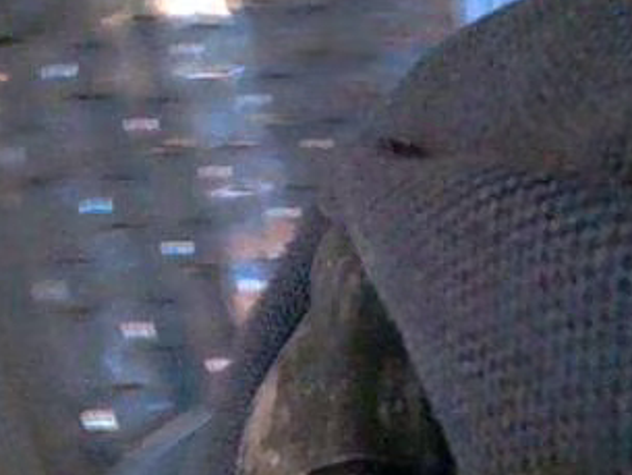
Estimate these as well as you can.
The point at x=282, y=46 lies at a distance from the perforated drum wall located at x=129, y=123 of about 9 cm.
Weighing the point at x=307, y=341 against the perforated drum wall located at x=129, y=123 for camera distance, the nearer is the point at x=307, y=341.
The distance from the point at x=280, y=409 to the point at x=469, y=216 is 2 cm.
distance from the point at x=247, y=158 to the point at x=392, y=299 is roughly 35 cm
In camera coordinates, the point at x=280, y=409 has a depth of 6 cm.
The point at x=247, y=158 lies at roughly 41 cm from the camera.
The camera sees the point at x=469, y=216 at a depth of 6 cm.
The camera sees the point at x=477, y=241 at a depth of 6 cm.
